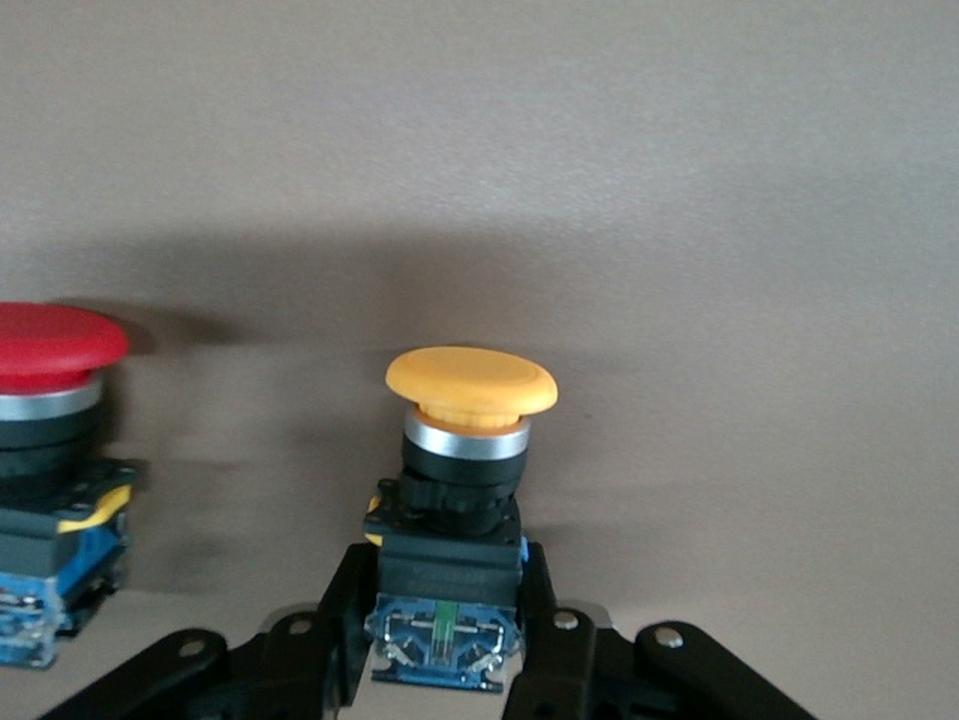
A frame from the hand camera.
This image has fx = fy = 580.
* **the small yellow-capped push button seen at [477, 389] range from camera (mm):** 129
